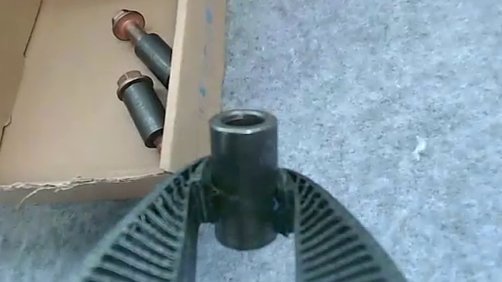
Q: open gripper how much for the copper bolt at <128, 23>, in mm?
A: 19 mm
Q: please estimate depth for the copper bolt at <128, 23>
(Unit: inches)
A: 9.9 in
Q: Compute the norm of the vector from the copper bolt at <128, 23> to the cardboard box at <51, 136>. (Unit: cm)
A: 8.3 cm
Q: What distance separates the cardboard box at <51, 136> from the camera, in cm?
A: 25.3 cm
